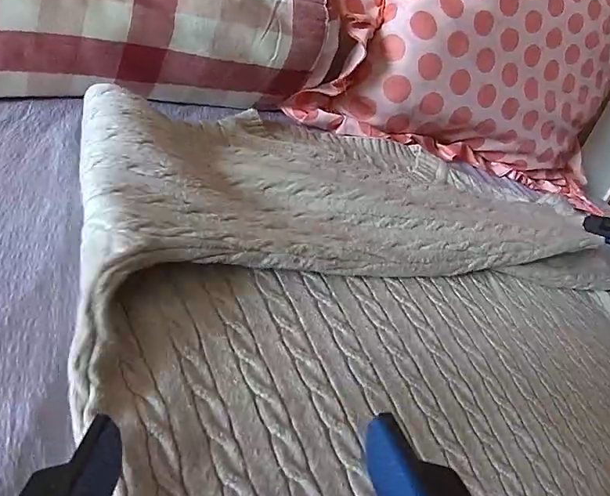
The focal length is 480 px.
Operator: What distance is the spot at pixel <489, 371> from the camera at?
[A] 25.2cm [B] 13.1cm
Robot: [A] 25.2cm
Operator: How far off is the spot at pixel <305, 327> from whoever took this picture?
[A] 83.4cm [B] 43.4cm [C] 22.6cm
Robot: [C] 22.6cm
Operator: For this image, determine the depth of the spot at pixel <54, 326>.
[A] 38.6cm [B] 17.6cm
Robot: [B] 17.6cm
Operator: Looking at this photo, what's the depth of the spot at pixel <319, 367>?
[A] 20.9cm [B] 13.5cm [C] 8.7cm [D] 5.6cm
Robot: [A] 20.9cm
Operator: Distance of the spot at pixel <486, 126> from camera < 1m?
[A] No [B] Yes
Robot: [B] Yes
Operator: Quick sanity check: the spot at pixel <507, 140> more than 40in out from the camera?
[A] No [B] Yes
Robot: [A] No
